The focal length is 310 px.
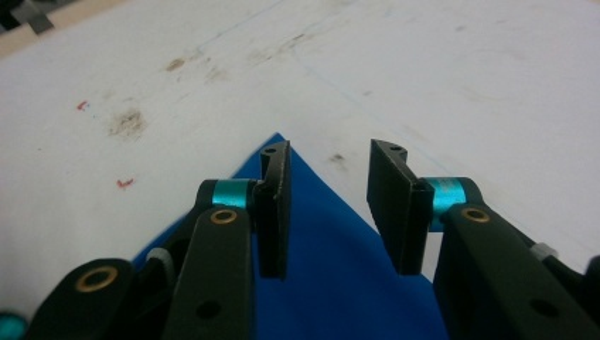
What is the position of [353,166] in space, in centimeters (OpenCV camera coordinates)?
(3.2, -0.2, 18.3)

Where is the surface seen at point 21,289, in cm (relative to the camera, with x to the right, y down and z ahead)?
(-15.0, 6.5, 16.6)

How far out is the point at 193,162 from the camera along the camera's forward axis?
199 mm

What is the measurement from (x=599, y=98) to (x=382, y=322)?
19.2 cm

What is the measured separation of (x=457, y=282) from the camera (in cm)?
6.7

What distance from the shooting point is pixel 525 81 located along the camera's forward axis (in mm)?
202

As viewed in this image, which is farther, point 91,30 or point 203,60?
point 91,30

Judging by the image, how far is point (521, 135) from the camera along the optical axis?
181 mm

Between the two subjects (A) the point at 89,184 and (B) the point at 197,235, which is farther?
(A) the point at 89,184

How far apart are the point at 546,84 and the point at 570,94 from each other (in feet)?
0.047

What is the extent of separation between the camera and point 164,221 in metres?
0.178

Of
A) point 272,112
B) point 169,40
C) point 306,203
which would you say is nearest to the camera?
point 306,203

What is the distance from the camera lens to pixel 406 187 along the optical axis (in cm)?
8.2

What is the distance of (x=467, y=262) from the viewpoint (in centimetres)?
6.1

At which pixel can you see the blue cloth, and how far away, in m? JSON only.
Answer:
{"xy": [333, 271], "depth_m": 0.149}

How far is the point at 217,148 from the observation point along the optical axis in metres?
0.202

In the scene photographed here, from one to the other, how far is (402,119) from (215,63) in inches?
6.10

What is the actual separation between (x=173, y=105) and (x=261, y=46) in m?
0.087
